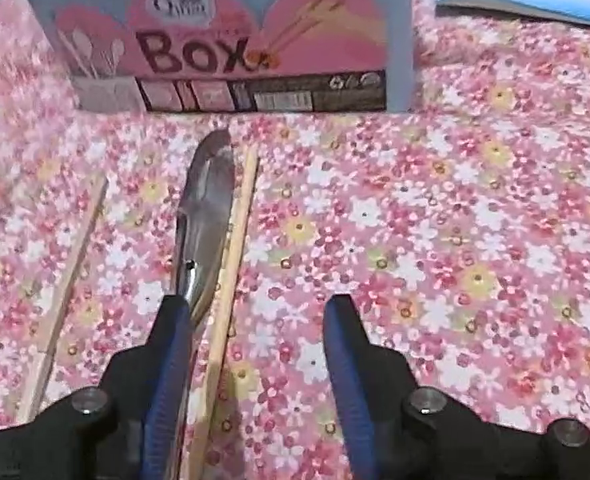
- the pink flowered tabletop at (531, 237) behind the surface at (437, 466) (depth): 10.2 cm.
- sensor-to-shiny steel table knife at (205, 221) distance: 19.3 cm.
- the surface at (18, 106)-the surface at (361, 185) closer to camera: The surface at (361, 185).
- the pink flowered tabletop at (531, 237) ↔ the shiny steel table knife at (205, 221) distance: 12.7 cm.
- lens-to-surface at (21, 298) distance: 18.9 cm.
